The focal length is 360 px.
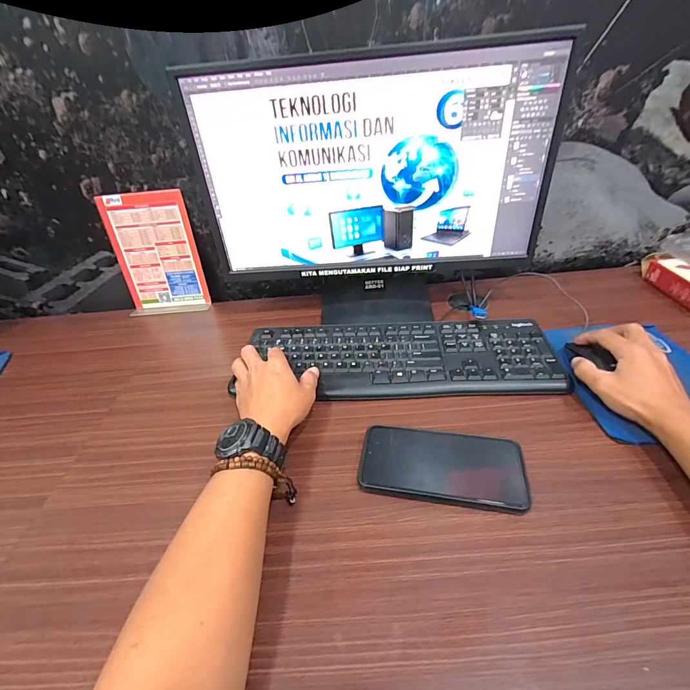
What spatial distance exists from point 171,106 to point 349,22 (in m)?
0.29

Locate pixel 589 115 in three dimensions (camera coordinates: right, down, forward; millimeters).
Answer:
(391, -367, 578)

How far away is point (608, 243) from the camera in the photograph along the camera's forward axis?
27.78 inches

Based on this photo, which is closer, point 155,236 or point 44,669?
point 44,669

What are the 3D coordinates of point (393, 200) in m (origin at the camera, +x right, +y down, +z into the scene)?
(0.072, -0.213, 0.533)

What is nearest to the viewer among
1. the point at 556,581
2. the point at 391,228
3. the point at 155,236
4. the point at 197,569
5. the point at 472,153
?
the point at 197,569

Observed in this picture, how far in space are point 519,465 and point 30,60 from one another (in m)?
0.84

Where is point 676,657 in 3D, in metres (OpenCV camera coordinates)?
(0.227, 0.214, 0.247)

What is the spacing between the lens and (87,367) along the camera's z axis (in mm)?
573

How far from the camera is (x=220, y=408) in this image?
0.47 metres

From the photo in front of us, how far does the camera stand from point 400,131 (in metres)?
0.48

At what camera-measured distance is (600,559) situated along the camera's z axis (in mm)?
299

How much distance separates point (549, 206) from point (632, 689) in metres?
0.68

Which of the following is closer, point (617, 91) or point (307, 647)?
point (307, 647)

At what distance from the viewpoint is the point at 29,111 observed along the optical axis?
0.56 meters

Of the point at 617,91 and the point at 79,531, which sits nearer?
the point at 79,531

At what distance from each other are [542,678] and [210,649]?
0.728 feet

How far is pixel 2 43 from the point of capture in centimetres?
51.0

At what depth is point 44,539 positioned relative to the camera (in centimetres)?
35.2

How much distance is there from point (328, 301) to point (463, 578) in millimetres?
477

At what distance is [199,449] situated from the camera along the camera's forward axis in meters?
0.42

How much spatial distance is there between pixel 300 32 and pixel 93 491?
64.7cm

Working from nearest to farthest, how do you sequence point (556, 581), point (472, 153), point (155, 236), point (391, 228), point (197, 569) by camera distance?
point (197, 569)
point (556, 581)
point (472, 153)
point (391, 228)
point (155, 236)
